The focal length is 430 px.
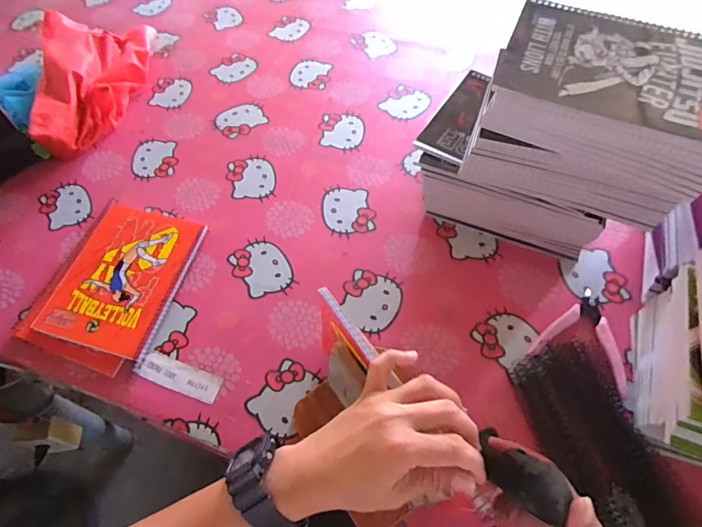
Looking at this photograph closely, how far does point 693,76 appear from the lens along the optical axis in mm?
407

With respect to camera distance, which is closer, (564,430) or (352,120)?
(564,430)

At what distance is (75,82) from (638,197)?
78.0 cm

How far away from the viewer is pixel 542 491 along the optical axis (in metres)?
0.291

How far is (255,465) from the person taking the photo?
29.7cm

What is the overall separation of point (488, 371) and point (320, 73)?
0.573 m

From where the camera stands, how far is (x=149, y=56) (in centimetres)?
75.3

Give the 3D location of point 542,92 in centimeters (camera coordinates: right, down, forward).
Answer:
(16.7, -15.1, 40.0)

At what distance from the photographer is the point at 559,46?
1.395 feet

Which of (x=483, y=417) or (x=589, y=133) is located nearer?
(x=589, y=133)

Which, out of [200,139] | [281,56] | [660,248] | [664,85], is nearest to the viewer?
[664,85]

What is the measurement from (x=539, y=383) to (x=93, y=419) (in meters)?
0.969

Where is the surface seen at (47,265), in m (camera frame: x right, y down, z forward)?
(-0.415, 0.003, 0.548)

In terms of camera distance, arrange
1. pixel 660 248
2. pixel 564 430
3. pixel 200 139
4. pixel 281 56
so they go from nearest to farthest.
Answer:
pixel 564 430 → pixel 660 248 → pixel 200 139 → pixel 281 56

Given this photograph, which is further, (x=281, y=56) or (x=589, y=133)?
(x=281, y=56)

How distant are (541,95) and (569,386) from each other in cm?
30.1

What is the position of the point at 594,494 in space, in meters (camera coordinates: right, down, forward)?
(0.230, 0.221, 0.436)

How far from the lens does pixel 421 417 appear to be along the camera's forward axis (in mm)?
294

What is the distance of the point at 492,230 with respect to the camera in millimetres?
571

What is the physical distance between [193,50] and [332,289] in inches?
22.88

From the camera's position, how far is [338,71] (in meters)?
0.770

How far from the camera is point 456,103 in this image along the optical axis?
1.814 ft

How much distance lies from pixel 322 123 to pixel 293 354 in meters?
0.386
